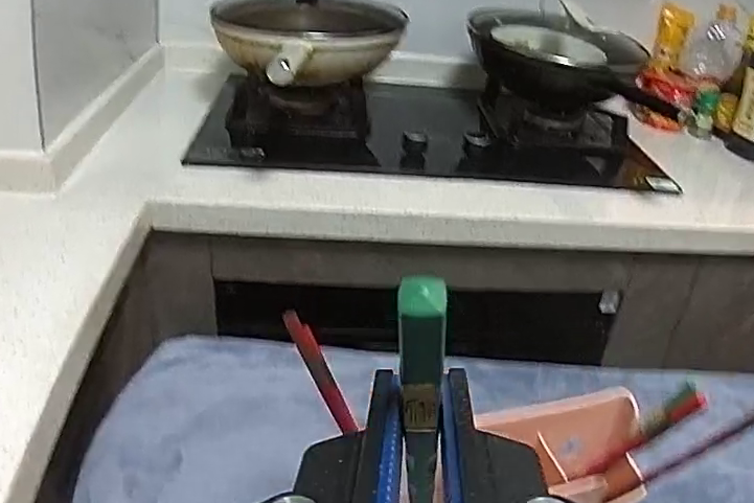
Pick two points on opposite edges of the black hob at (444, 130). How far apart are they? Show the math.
Physical span ≈ 72.0 cm
Endpoints: (206, 116), (632, 142)
Span in pixels = sqrt((632 - 206)^2 + (142 - 116)^2) = 427 px
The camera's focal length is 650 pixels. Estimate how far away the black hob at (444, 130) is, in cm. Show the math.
Distance = focal length * physical span / span in pixels = 650 * 72.0 / 427 = 109.6 cm
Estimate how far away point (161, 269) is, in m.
0.820
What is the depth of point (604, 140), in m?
1.089
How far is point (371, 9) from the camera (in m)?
1.014
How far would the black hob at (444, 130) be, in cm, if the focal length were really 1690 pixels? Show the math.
Distance = focal length * physical span / span in pixels = 1690 * 72.0 / 427 = 285.0 cm
